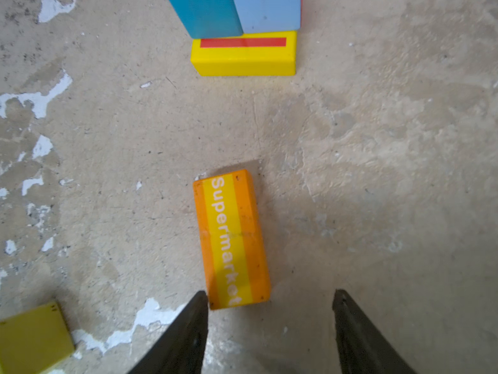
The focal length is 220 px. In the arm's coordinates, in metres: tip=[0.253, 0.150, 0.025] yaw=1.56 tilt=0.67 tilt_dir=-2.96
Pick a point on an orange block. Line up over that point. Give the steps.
Orange block: at (226, 210)
Spot straight below the gripper: (268, 300)
Offset right in the picture ≈ -0.020 m
Offset up in the picture ≈ 0.038 m
Picture right, in the arm's axes = (cos(yaw), sin(yaw)) = (cos(1.56), sin(1.56)) = (0.011, 1.000)
Picture up, in the arm's axes = (-sin(yaw), cos(yaw)) = (-1.000, 0.011)
Move = offset right · picture right + offset up · picture up = -0.020 · (0.011, 1.000) + 0.038 · (-1.000, 0.011) = (-0.038, -0.020) m
Target = tip + move = (0.253, 0.150) + (-0.038, -0.020) = (0.215, 0.130) m
Length of the move = √((-0.038)² + (-0.020)²) = 0.043 m
Lined up before the move (within 0.02 m)? 0.043 ≥ 0.02, so no
